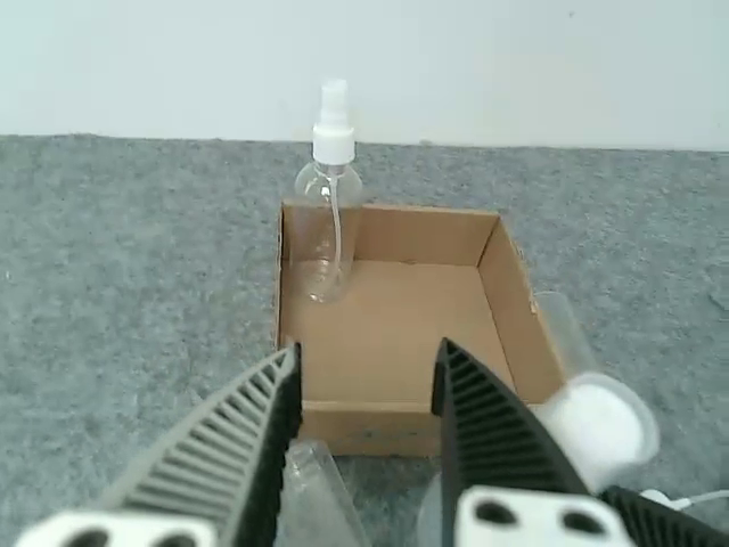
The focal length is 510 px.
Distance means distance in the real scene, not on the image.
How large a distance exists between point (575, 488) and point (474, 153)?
458 millimetres

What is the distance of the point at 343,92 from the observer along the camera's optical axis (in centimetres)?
26.1

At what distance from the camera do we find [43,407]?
0.927 ft

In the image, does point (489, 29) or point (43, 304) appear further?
point (489, 29)

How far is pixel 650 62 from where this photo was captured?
19.99 inches

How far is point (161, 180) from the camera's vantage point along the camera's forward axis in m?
0.421

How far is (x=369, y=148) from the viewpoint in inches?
19.18

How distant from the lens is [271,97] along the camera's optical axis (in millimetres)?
454

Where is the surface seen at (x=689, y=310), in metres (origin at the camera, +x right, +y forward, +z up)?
(0.254, 0.403, -0.027)

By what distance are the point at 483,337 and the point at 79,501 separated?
252mm

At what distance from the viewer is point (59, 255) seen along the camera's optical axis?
356 mm

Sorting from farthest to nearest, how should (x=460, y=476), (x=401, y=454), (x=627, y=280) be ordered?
1. (x=627, y=280)
2. (x=401, y=454)
3. (x=460, y=476)

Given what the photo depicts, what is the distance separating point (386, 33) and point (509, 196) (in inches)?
6.96

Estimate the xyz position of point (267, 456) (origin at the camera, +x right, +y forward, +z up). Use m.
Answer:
(-0.017, 0.092, -0.032)

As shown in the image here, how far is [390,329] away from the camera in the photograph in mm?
346

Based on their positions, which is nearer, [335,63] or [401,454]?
[401,454]

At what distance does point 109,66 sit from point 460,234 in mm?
305
